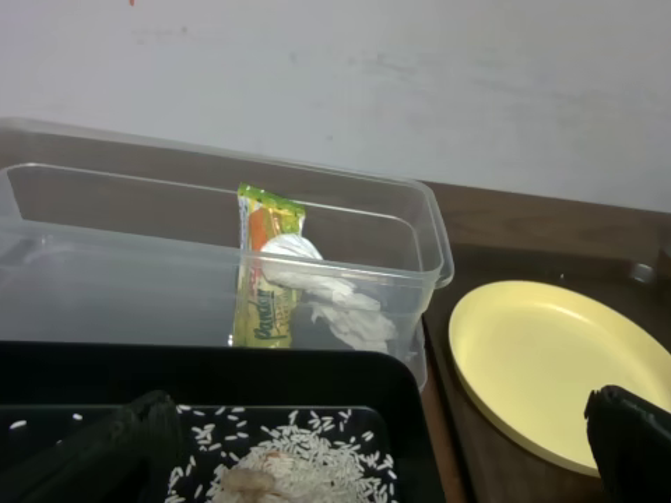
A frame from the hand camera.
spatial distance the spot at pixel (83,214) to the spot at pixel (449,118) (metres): 0.417
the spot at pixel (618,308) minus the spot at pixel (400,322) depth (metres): 0.137
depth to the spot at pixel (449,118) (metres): 0.568
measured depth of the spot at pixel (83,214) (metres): 0.382
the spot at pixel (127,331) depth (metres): 0.300
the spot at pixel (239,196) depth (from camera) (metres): 0.351
